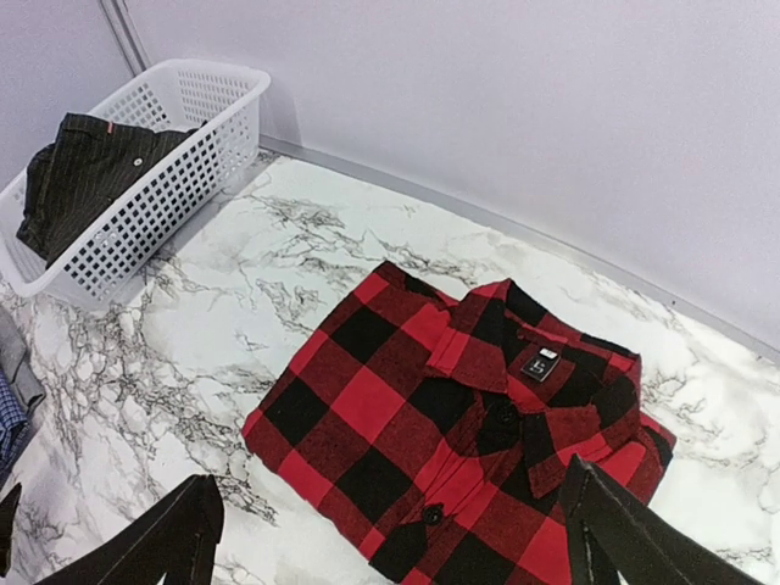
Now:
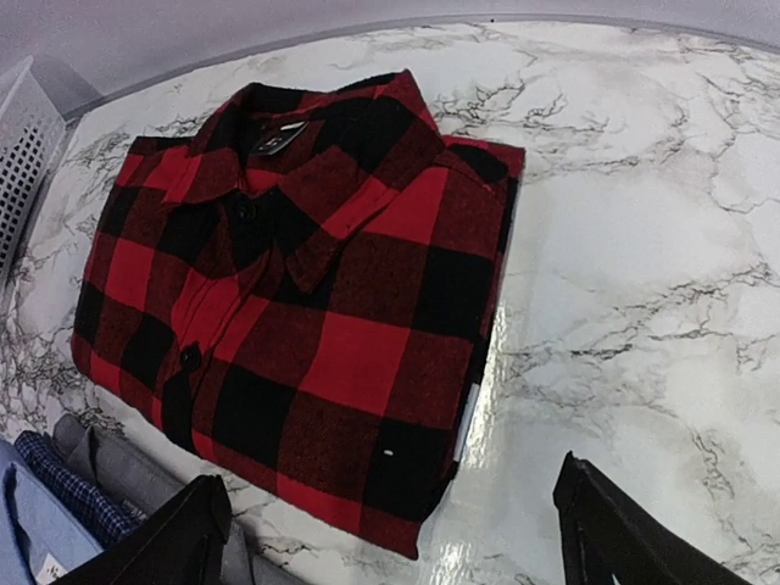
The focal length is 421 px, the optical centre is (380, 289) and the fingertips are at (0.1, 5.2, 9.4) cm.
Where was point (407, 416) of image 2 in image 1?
out of view
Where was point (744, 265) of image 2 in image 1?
[759, 546]
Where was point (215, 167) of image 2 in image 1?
[483, 359]
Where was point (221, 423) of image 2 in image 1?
[446, 571]
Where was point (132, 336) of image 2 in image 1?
[355, 462]
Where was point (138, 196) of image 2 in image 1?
[393, 336]
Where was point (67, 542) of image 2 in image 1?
out of view
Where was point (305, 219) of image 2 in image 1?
[550, 445]
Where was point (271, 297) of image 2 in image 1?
[499, 486]
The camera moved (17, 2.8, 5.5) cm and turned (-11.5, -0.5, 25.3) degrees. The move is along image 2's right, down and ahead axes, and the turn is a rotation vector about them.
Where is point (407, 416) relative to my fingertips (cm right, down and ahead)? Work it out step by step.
In image 1: out of view, so can't triangulate
Depth by eye ≈ 15.8 cm
Right of the camera ≈ 1.1 cm
Down from the camera ≈ 4.9 cm
Offset = (right, down, depth) − fingertips = (1.1, 4.9, 15.8) − (0.1, 5.2, 9.4) = (1.0, -0.3, 6.4) cm
Is that point where the fingertips would close? no
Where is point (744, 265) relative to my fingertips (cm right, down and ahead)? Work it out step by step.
In image 1: (759, 546)
Lens distortion: too large to triangulate
Depth by eye ≈ 15.9 cm
Right of the camera ≈ 18.7 cm
Down from the camera ≈ -1.2 cm
Offset = (right, down, depth) − fingertips = (18.7, -1.2, 15.9) − (0.1, 5.2, 9.4) = (18.6, -6.4, 6.5) cm
Is that point where the fingertips would close? no
